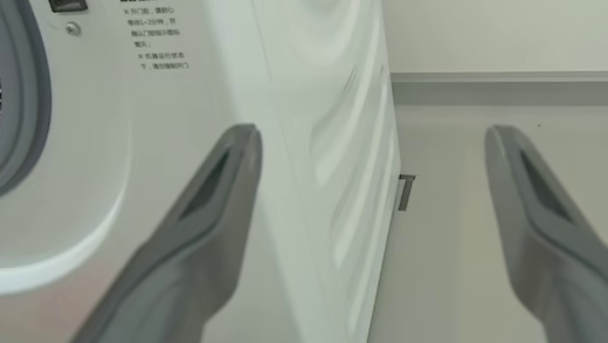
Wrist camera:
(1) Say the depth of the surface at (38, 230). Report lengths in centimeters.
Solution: roughly 45.5cm
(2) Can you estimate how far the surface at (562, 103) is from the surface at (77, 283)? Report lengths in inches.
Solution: roughly 33.1in
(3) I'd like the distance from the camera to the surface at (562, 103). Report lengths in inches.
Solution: roughly 38.5in
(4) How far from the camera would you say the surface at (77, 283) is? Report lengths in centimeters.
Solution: roughly 45.0cm
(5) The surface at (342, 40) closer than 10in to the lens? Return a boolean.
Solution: false
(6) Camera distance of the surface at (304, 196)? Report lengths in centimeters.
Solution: roughly 43.2cm
